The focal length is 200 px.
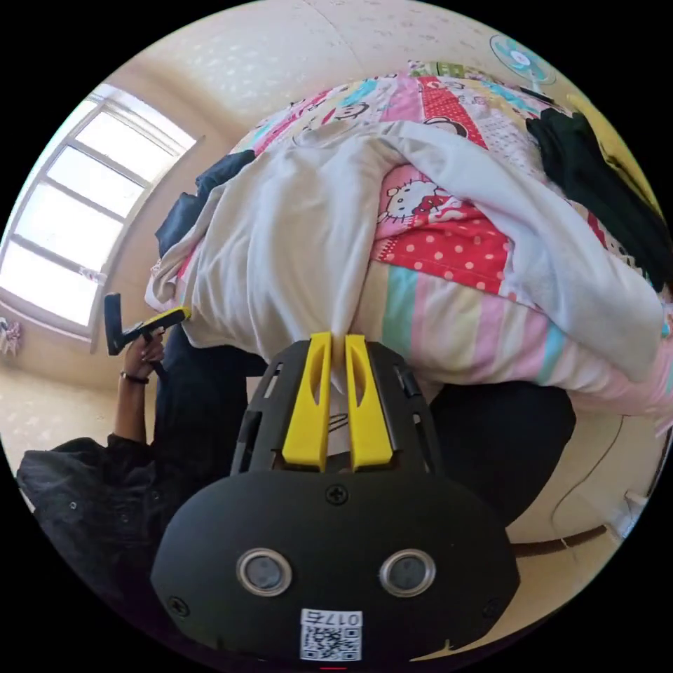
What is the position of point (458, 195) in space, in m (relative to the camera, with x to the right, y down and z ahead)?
(0.141, -0.170, 0.161)

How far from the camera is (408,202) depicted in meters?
0.20

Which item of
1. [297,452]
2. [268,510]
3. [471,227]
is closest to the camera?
[268,510]

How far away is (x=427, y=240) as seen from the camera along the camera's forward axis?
7.02 inches

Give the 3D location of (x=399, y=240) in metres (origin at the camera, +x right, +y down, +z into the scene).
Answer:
(0.068, -0.113, 0.191)

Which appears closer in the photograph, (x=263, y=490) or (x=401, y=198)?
(x=263, y=490)

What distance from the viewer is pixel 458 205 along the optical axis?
0.549 ft

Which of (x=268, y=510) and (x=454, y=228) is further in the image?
(x=454, y=228)

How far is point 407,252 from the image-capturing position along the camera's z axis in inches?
7.25

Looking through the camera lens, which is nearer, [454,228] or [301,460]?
[301,460]

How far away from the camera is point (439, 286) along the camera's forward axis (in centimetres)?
16.6

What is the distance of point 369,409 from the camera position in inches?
2.94

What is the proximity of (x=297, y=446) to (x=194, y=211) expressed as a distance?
93.1 cm

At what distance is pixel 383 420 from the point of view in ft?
0.23

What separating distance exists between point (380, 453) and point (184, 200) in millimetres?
1052

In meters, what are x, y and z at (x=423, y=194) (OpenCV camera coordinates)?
(0.111, -0.191, 0.195)

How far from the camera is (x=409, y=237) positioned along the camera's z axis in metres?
0.19

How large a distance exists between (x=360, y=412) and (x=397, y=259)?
16.8 cm

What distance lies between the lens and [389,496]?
1.69 inches

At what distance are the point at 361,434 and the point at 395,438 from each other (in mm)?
12

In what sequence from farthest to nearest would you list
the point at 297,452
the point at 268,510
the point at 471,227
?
the point at 471,227
the point at 297,452
the point at 268,510

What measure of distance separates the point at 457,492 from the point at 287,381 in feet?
0.26

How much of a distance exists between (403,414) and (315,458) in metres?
0.04
